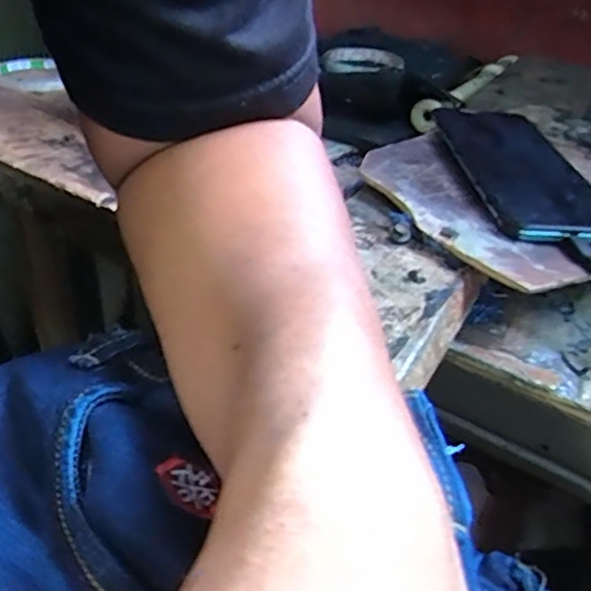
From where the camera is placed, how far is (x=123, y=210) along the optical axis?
0.895 ft

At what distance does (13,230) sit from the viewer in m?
0.582

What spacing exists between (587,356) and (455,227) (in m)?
0.095

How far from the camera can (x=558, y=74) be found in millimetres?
631

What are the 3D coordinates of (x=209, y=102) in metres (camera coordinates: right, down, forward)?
(-0.033, -0.075, 0.231)

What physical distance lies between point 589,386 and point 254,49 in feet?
0.698

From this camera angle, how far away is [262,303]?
160mm

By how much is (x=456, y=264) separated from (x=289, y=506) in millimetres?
226

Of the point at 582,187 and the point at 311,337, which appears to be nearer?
the point at 311,337

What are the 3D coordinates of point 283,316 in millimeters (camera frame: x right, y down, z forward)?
(-3, 5, 150)

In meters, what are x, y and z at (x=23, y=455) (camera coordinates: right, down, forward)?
(-0.087, 0.051, 0.190)

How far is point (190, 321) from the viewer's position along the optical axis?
186 millimetres

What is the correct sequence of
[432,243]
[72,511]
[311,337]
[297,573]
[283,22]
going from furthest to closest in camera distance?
[432,243], [283,22], [72,511], [311,337], [297,573]

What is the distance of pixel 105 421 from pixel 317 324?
7.9cm

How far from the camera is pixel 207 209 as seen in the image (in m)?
0.212

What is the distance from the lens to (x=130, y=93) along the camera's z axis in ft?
0.739

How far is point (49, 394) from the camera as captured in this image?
19.9 cm

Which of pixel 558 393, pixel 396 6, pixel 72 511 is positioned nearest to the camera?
pixel 72 511

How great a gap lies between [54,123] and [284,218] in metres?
0.403

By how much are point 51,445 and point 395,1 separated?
896mm

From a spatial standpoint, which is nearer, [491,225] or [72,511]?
[72,511]

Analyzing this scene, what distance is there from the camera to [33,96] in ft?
1.883

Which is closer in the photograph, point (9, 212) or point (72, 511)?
point (72, 511)
